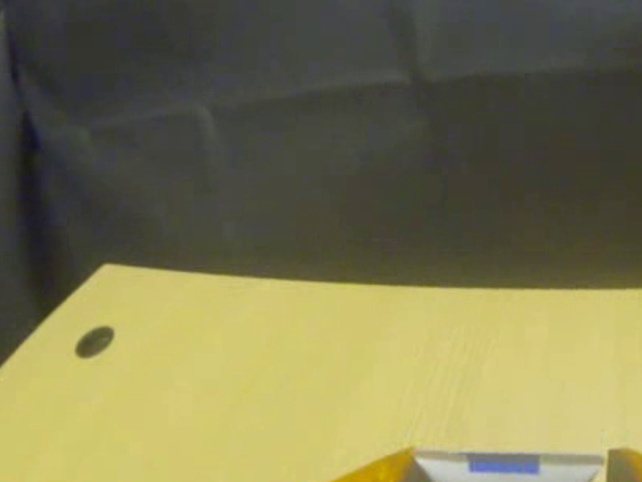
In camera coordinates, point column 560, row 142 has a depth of 13.5in.
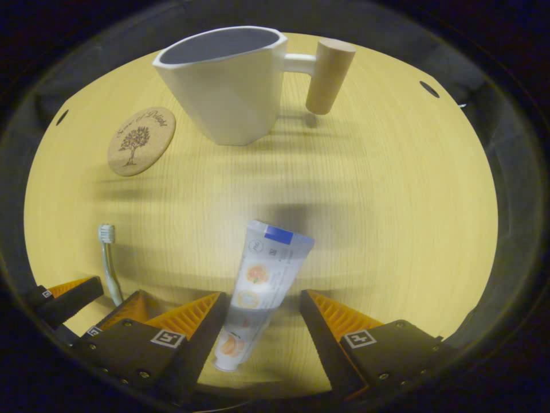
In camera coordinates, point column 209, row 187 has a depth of 5.7in.
